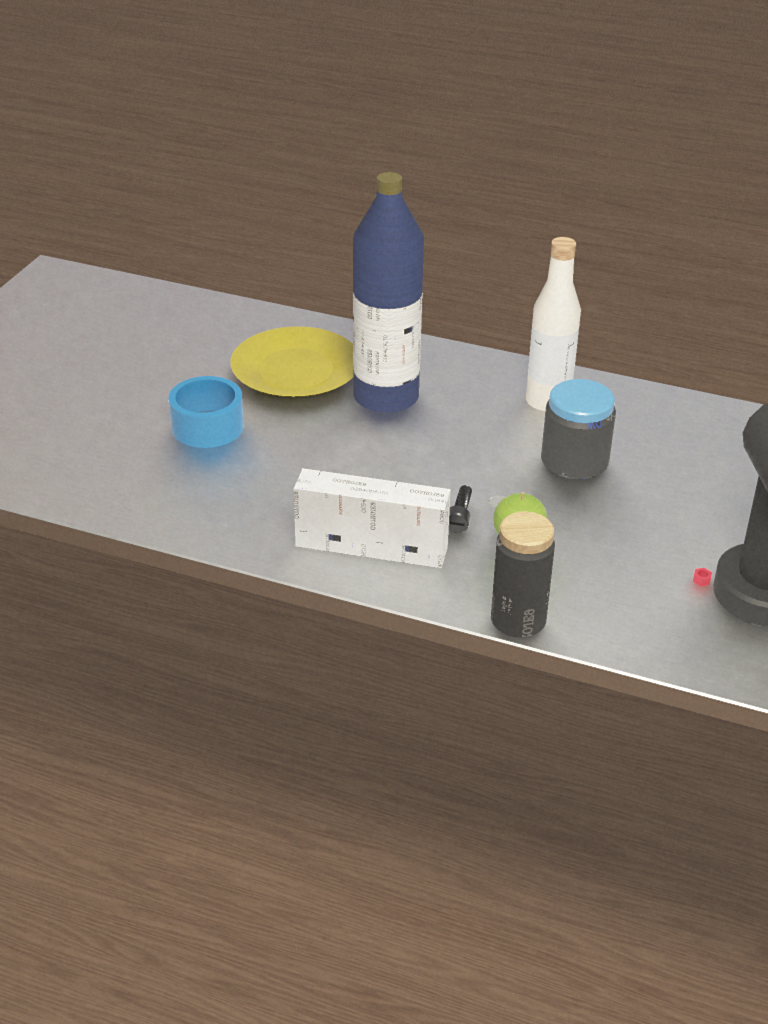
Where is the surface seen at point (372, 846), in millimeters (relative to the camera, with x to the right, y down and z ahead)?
(-19, 547, 2326)

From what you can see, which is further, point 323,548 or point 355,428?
point 355,428

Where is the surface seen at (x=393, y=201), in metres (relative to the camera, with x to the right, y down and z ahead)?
(0.011, -0.375, 1.717)

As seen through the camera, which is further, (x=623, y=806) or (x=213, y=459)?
(x=623, y=806)

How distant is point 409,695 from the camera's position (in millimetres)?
2597

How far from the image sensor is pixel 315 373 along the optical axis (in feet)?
6.353

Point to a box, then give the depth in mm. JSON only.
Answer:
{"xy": [371, 517], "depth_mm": 1600}

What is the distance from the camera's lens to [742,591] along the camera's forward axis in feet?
5.073

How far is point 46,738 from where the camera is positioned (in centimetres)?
250.4

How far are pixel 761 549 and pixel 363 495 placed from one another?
0.436 meters

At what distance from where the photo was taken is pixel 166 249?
393.2cm

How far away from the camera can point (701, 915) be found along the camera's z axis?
2228mm

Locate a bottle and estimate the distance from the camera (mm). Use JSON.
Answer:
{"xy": [554, 327], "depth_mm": 1800}

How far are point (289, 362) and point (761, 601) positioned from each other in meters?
0.747

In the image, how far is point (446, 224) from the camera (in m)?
4.070

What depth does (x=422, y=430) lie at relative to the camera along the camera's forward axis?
6.037ft

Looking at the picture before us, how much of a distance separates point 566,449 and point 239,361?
1.593 feet

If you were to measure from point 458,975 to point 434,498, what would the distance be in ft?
2.960

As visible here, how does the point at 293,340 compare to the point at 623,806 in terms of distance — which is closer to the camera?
the point at 293,340
